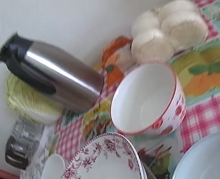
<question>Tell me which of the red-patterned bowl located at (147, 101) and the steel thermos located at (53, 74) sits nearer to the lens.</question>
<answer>Going with the red-patterned bowl.</answer>
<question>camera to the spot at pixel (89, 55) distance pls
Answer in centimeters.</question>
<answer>Estimated at 59.5 cm.</answer>
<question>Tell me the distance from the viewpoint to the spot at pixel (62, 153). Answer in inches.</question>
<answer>It's about 18.2 in away.</answer>
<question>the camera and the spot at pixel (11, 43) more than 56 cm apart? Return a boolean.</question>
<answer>False</answer>
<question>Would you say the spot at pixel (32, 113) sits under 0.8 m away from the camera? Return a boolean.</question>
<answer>True</answer>
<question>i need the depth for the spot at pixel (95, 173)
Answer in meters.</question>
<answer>That's 0.200 m.</answer>
